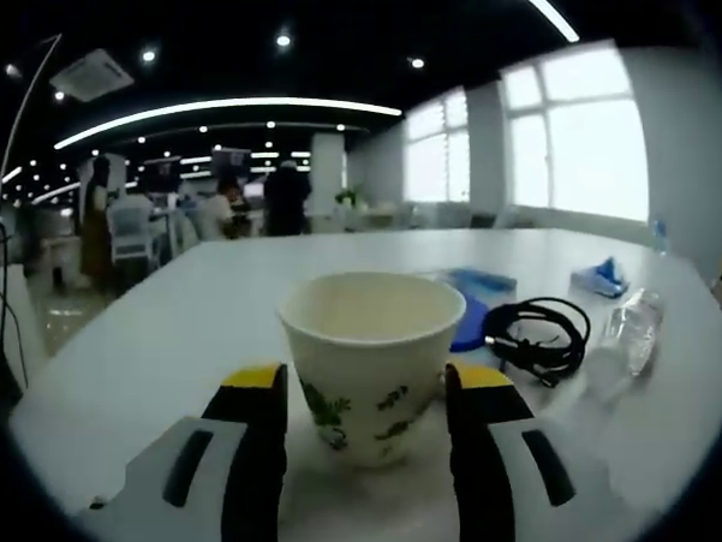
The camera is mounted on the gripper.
Out of the surface at (x=430, y=160) and the surface at (x=302, y=227), the one further from the camera is the surface at (x=430, y=160).
Out of the surface at (x=555, y=209) and the surface at (x=184, y=351), the one further from the camera is the surface at (x=555, y=209).
Out of the surface at (x=478, y=166) and the surface at (x=197, y=135), the one further from the camera is the surface at (x=197, y=135).
Straight-line distance, the surface at (x=430, y=160) to the surface at (x=184, y=351): 431 cm.
Looking through the camera, the surface at (x=379, y=268) is about 46 cm away.
The vector from the surface at (x=555, y=209) to the surface at (x=302, y=227) has a length of 269 cm.
Straight-line distance, the surface at (x=478, y=166) to the surface at (x=379, y=268): 311 cm.
